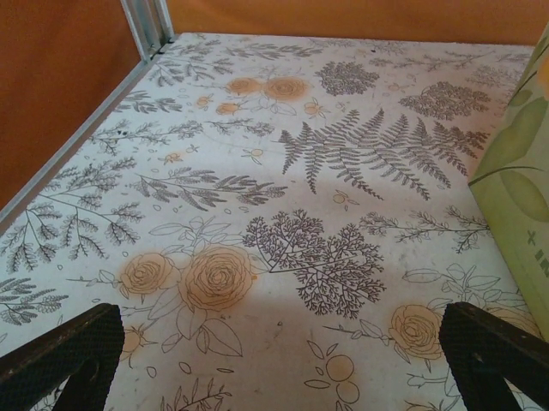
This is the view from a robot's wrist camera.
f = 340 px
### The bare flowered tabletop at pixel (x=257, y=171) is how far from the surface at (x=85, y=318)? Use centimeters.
about 16.8 cm

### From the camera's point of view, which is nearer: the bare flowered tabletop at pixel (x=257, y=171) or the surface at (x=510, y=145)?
the surface at (x=510, y=145)

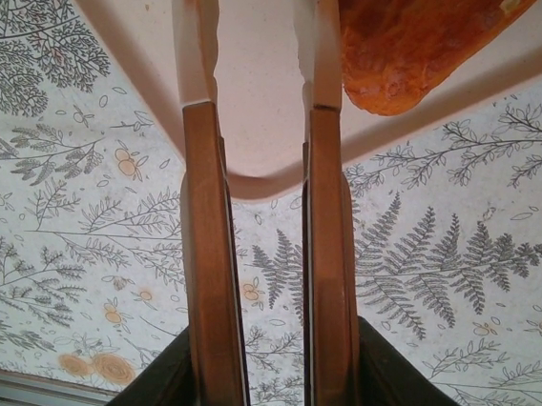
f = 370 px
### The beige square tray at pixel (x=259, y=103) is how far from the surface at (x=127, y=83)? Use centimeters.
about 7.0 cm

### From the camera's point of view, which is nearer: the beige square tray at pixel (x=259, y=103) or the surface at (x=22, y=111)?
the beige square tray at pixel (x=259, y=103)

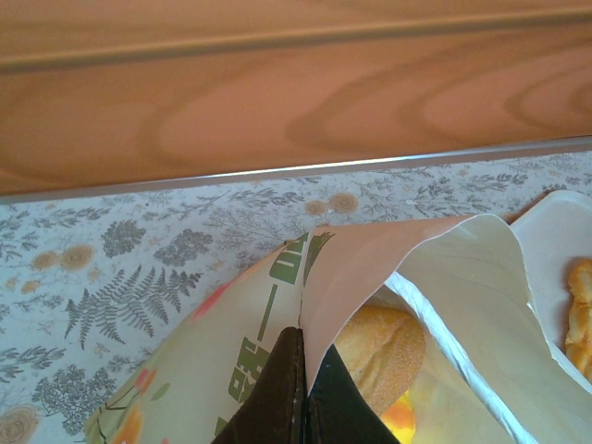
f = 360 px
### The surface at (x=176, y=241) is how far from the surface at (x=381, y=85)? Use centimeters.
about 35.1 cm

